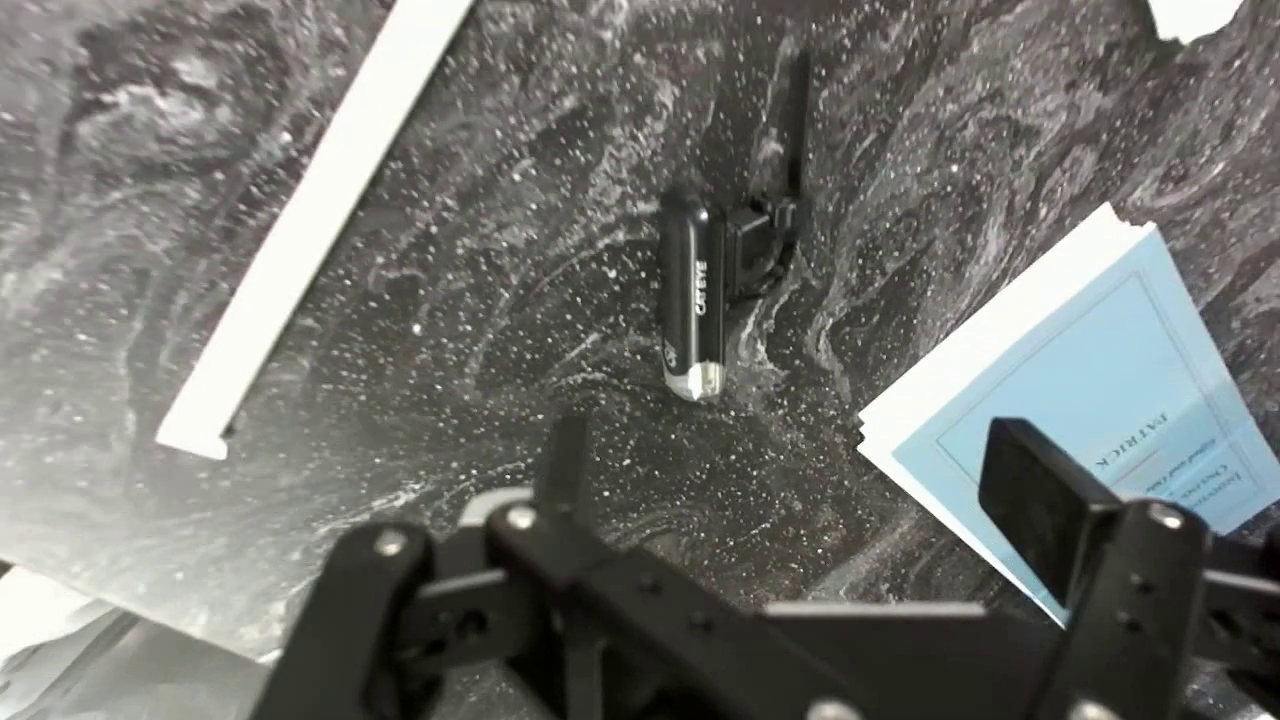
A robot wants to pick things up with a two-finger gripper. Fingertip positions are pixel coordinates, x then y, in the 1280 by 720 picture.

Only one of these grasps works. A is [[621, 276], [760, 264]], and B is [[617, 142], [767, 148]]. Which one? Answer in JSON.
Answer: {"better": "A", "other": "misses"}

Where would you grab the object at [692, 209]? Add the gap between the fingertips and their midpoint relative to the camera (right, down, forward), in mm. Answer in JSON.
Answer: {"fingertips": [[634, 304], [745, 292]], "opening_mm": 49, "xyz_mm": [19, -27, 311]}

